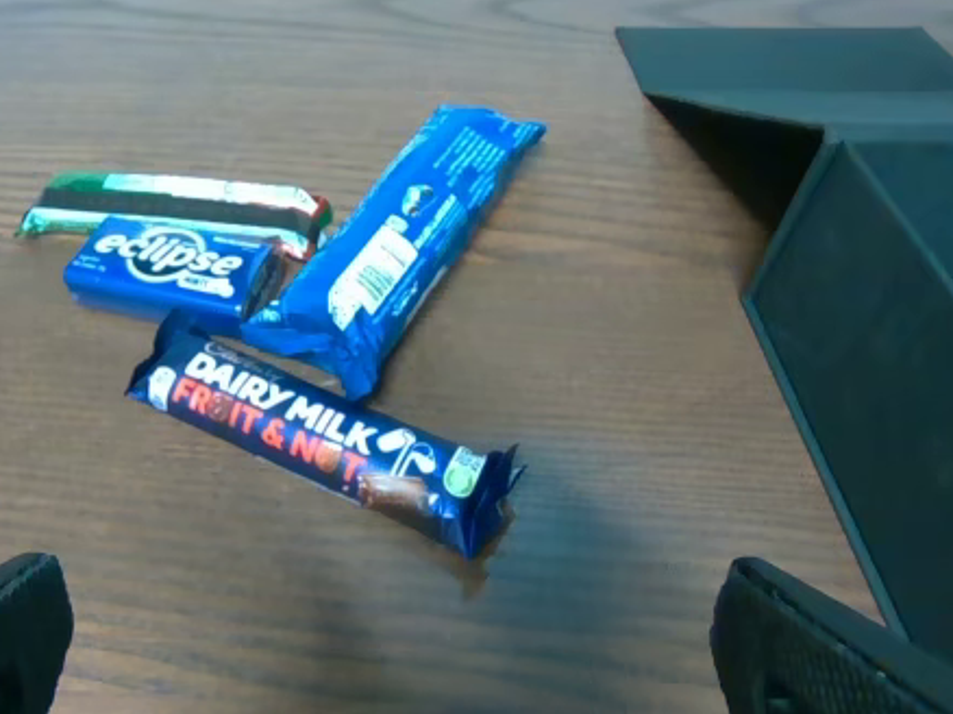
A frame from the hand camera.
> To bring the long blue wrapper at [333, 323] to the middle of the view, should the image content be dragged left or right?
Right.
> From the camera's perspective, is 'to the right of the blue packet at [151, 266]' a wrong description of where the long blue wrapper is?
No.
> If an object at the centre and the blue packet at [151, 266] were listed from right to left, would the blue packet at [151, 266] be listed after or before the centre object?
After.
